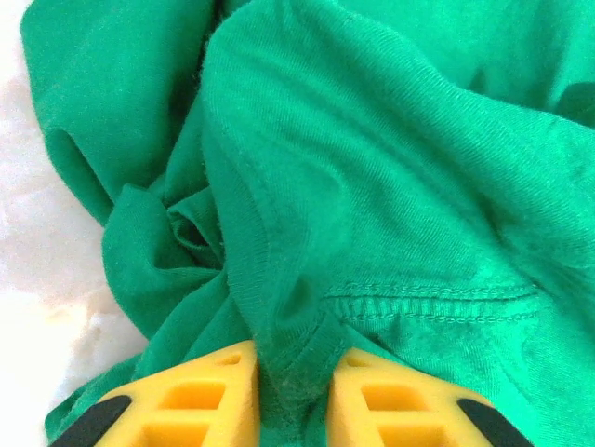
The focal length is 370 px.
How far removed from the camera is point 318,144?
94mm

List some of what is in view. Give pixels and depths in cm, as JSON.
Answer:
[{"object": "t-shirt", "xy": [390, 168], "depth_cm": 9.5}]

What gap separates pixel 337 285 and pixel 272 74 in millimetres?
56

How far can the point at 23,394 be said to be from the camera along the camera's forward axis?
0.138 metres

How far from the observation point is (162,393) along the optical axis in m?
0.066

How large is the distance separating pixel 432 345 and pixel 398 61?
0.073m

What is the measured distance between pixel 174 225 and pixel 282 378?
0.061m

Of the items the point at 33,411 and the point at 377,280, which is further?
the point at 33,411

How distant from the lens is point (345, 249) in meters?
0.093

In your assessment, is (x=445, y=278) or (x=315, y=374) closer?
(x=315, y=374)

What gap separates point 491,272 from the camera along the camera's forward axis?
10.1cm

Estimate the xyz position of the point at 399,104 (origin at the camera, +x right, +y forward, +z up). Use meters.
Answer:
(0.027, 0.090, 0.030)

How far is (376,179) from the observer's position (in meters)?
0.095

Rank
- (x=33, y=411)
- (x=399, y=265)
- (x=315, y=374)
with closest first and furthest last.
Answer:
(x=315, y=374) < (x=399, y=265) < (x=33, y=411)

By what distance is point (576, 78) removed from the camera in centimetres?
15.4

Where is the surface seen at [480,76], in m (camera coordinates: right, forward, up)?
(0.084, 0.161, 0.066)

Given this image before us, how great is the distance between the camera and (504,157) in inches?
3.53

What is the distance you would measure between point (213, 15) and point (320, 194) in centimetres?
8.5
